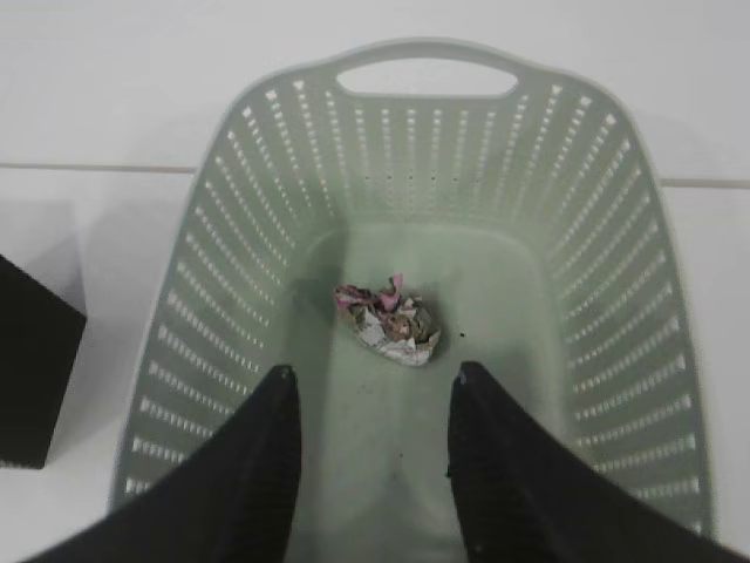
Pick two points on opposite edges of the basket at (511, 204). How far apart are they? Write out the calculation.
Real span: about 15.7 cm
Edges: (150, 328), (677, 275)
Span in the image = sqrt((677 - 150)^2 + (328 - 275)^2) = 530 px
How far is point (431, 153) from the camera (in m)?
0.250
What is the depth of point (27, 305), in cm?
23.2
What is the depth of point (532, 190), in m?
0.251
